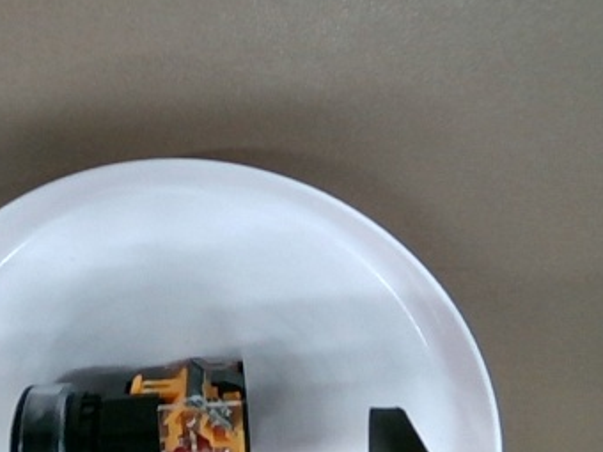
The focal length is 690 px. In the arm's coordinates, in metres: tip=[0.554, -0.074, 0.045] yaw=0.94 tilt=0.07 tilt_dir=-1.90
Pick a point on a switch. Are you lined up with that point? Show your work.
Switch: pixel (139, 440)
Where the gripper would land: (184, 345)
Gap right in the image ≈ -0.010 m
Gap up in the image ≈ -0.017 m
Image right, in the arm's axes = (cos(yaw), sin(yaw)) = (cos(0.94), sin(0.94)) = (0.590, 0.808)
Image up, in the arm's axes = (-sin(yaw), cos(yaw)) = (-0.808, 0.590)
Move = gap right × image right + gap up × image up = -0.010 × (0.590, 0.808) + (-0.017) × (-0.808, 0.590) = (0.008, -0.018) m
New position = tip + move = (0.554, -0.074) + (0.008, -0.018) = (0.562, -0.092) m
Length of the move = √(0.008² + (-0.018)²) = 0.01970 m
Lined up (within 0.02 m)? 0.01970 < 0.02, so yes
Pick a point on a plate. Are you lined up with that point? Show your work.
Plate: pixel (172, 259)
Where the gripper would land: (184, 345)
Gap right in the image ≈ -0.003 m
Gap up in the image ≈ 0.029 m
Image right, in the arm's axes = (cos(yaw), sin(yaw)) = (cos(0.94), sin(0.94)) = (0.590, 0.808)
Image up, in the arm's axes = (-sin(yaw), cos(yaw)) = (-0.808, 0.590)
Move = gap right × image right + gap up × image up = -0.003 × (0.590, 0.808) + 0.029 × (-0.808, 0.590) = (-0.025, 0.015) m
New position = tip + move = (0.554, -0.074) + (-0.025, 0.015) = (0.529, -0.059) m
Length of the move = √((-0.025)² + 0.015²) = 0.029 m
Lined up (within 0.02 m)? 0.029 ≥ 0.02, so no
